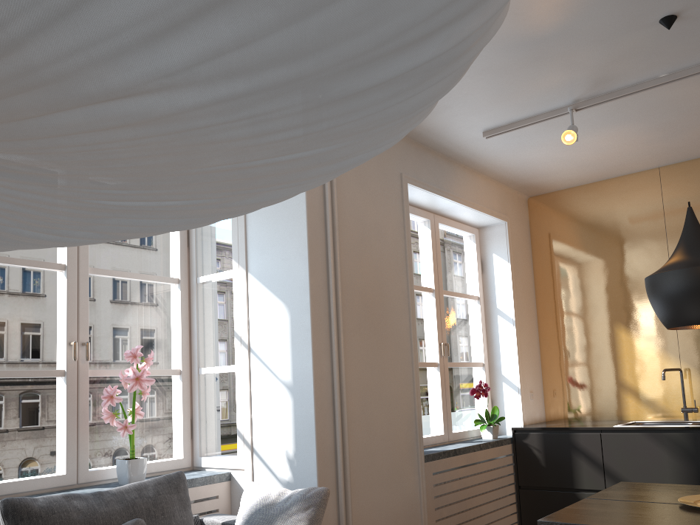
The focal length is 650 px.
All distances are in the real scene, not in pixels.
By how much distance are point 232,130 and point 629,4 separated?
109 inches

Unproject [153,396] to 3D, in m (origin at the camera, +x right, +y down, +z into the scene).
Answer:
(-15.05, 10.31, 49.56)

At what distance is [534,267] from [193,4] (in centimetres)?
537

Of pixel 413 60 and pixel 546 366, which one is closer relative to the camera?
pixel 413 60

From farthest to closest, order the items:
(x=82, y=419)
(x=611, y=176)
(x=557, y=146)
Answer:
(x=611, y=176) → (x=557, y=146) → (x=82, y=419)

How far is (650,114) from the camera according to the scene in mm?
4023

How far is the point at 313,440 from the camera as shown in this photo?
3.14 m

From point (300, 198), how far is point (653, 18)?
1.81 m

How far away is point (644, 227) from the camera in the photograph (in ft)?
16.5

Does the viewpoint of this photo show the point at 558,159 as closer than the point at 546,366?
Yes

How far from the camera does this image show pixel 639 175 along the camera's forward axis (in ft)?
16.8

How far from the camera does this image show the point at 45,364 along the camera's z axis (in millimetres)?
47636

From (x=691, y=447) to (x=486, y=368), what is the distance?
5.15 feet

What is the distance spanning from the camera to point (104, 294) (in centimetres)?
5020

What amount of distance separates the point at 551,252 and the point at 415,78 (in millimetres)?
5073

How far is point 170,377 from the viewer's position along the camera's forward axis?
5035 cm

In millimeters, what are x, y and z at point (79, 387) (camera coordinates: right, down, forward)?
(-1349, 622, 3225)

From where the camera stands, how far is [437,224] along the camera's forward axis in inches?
191

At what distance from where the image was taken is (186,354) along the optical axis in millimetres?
3763

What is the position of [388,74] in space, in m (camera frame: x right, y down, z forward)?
(0.03, -0.17, 0.61)

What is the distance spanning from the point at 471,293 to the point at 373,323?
75.5ft

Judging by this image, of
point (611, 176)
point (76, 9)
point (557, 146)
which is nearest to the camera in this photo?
point (76, 9)

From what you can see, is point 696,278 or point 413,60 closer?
point 413,60
